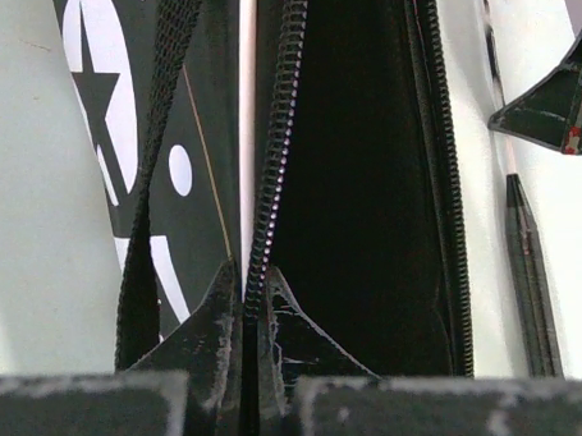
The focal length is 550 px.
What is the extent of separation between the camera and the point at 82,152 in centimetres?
28.1

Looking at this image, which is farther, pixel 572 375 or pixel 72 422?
pixel 572 375

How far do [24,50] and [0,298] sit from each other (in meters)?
0.123

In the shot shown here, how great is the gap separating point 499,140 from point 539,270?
119 millimetres

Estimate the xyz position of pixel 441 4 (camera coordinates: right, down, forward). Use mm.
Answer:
(125, -178, 460)

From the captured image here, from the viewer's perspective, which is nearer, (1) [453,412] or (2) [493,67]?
(1) [453,412]

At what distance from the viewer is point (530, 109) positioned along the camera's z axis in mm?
445

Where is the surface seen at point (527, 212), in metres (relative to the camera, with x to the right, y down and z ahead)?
(0.204, -0.005, 0.486)

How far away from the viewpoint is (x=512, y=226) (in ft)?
1.595

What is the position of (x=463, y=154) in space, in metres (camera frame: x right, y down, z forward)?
(0.142, -0.053, 0.462)

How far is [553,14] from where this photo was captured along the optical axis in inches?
22.15

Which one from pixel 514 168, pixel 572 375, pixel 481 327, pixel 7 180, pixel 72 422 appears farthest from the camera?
pixel 572 375

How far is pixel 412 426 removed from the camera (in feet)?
0.109

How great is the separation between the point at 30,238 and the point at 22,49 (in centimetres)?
9.5

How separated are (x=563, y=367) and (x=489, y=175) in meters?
0.203

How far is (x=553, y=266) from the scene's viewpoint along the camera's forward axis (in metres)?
0.530

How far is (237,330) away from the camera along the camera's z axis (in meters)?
0.099

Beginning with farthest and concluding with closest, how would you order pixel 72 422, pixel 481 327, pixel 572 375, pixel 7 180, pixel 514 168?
pixel 572 375
pixel 514 168
pixel 481 327
pixel 7 180
pixel 72 422

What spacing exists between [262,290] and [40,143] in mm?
202

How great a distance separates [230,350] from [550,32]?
1.893 feet

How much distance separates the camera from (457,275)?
14.3 cm

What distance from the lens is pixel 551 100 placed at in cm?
42.7

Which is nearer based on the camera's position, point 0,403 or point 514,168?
point 0,403
